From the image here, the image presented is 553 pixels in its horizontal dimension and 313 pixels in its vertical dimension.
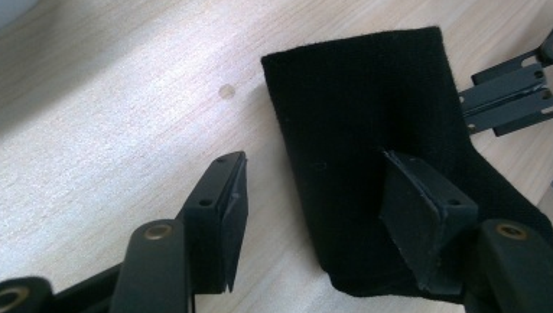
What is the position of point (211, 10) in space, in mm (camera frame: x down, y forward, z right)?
(-59, 127, -26)

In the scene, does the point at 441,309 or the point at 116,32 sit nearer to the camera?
the point at 116,32

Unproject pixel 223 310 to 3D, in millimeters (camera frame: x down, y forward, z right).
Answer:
(57, 116, -20)

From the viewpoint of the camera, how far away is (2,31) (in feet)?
0.34

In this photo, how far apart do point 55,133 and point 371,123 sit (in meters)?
0.10

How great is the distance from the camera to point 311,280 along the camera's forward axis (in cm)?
12.7

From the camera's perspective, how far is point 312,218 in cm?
10.2

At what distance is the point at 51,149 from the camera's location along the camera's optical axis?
106 mm

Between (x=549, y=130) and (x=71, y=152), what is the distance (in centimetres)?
24.3

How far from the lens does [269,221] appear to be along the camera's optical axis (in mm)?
124

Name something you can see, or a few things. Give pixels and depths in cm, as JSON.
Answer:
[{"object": "cloth", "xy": [370, 162], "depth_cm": 9.3}]

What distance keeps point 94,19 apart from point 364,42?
0.316ft

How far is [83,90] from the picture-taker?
0.361 feet

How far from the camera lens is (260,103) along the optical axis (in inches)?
5.06

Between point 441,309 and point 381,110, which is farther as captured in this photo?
point 441,309

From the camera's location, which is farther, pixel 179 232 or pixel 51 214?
pixel 51 214

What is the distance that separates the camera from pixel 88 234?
10.6 centimetres

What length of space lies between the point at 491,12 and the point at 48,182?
0.758ft
